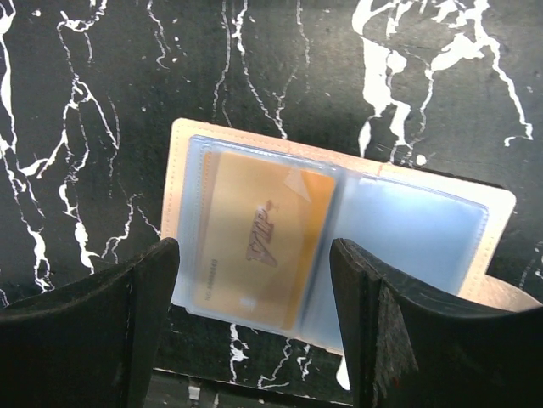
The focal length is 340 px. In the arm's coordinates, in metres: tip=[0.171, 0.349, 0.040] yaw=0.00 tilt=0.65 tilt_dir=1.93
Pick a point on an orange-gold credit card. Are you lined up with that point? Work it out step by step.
Orange-gold credit card: at (260, 238)
Where the gripper would land if lowered vertically: (262, 234)
Error right in the image ≈ -0.001 m
Error up in the image ≈ -0.003 m
Image right, in the arm's axes = (cos(yaw), sin(yaw)) = (cos(0.00), sin(0.00)) = (1.000, 0.000)
Image up, in the arm's axes = (-sin(yaw), cos(yaw)) = (0.000, 1.000)
Move = error right × image right + error up × image up = -0.001 × (1.000, 0.000) + (-0.003) × (0.000, 1.000) = (-0.001, -0.003) m
New position = tip + move = (0.171, 0.349) + (-0.001, -0.003) = (0.170, 0.346) m
Length of the move = √((-0.001)² + (-0.003)²) = 0.003 m
Lined up (within 0.02 m)? 0.003 < 0.02, so yes
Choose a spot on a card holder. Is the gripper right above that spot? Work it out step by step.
Card holder: at (177, 179)
Where the gripper would land if lowered vertically: (262, 234)
Error right in the image ≈ -0.045 m
Error up in the image ≈ 0.023 m
Image right, in the arm's axes = (cos(yaw), sin(yaw)) = (cos(0.00), sin(0.00)) = (1.000, 0.000)
Image up, in the arm's axes = (-sin(yaw), cos(yaw)) = (0.000, 1.000)
Move = error right × image right + error up × image up = -0.045 × (1.000, 0.000) + 0.023 × (0.000, 1.000) = (-0.045, 0.023) m
New position = tip + move = (0.171, 0.349) + (-0.045, 0.023) = (0.126, 0.372) m
Length of the move = √((-0.045)² + 0.023²) = 0.051 m
Lined up (within 0.02 m)? 0.051 ≥ 0.02, so no
